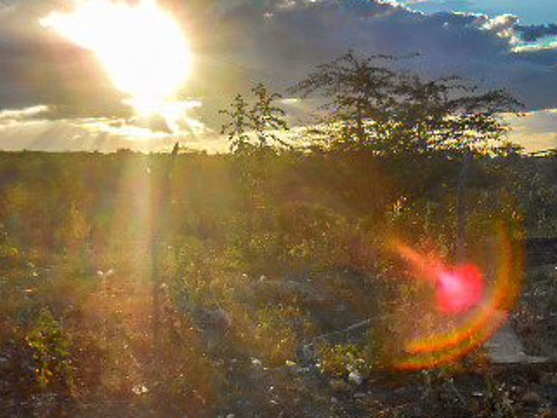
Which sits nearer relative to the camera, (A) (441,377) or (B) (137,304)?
(A) (441,377)

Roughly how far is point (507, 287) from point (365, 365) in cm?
563

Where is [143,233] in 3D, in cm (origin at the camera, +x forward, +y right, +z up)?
(1850, -358, -62)

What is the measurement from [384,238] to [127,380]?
337 inches

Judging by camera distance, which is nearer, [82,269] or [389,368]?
[389,368]

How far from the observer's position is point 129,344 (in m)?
8.63

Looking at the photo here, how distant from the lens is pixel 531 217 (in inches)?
899

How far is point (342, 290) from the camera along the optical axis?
12.2m

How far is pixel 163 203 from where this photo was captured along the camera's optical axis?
9.35m

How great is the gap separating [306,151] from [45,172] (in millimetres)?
16478

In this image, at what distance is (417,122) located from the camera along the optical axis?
631 inches

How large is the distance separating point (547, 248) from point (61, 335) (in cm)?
1193

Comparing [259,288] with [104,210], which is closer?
[259,288]

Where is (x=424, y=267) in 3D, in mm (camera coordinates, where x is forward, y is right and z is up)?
(14147, 2837, -1134)

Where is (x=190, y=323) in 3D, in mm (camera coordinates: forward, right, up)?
(9463, -1189, -1504)

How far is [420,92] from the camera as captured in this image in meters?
16.4

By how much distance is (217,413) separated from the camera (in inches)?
285

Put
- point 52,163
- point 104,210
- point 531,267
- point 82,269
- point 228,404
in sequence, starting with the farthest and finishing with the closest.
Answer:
point 52,163
point 104,210
point 531,267
point 82,269
point 228,404

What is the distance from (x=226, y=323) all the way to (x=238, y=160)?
674cm

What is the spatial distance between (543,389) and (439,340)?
6.06 ft

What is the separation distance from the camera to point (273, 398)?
25.2ft

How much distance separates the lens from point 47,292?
11.0 m

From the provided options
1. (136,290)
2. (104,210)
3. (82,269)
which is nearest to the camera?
(136,290)
